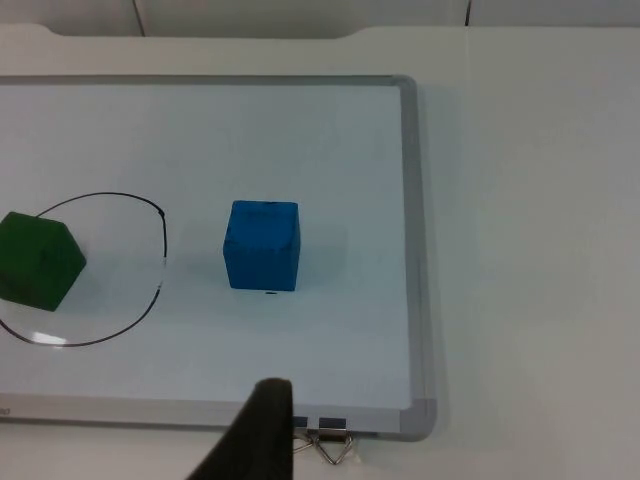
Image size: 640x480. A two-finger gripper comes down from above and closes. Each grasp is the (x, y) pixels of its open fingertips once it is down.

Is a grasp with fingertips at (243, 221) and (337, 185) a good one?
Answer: No

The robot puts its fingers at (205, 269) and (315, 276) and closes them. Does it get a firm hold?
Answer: Yes

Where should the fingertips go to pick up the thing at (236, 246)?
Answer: [[219, 246], [311, 253]]

